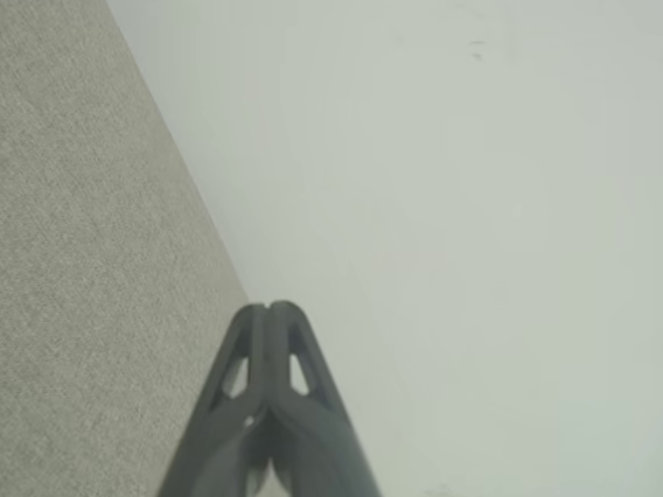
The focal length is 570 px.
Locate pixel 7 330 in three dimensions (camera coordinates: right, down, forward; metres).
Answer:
(-0.118, 0.030, 0.201)

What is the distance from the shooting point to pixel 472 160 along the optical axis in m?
0.630

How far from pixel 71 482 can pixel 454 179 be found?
1.696 feet

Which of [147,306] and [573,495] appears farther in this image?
[573,495]

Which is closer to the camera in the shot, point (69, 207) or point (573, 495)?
point (69, 207)

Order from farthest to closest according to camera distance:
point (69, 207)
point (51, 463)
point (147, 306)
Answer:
point (147, 306)
point (69, 207)
point (51, 463)

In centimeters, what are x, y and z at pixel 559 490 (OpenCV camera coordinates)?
(37.7, 40.1, 95.2)

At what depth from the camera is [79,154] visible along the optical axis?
27.9cm

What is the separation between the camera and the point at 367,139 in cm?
61.8

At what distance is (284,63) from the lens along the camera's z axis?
575 millimetres

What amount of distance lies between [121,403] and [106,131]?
0.493 feet

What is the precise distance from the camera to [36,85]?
26.0 centimetres

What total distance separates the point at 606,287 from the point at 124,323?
62.6 cm

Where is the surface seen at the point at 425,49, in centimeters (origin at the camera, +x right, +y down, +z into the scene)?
(8.9, -19.1, 56.8)

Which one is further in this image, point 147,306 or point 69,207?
point 147,306

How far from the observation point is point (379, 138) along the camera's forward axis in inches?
24.26

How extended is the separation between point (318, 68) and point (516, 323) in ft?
1.354

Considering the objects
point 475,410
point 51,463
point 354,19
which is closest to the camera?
point 51,463

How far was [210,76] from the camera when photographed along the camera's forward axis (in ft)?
1.907

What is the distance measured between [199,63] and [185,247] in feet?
0.899

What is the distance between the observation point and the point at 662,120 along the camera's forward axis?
60.9cm

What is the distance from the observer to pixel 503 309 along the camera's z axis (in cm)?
74.2

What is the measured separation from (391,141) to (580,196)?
222mm
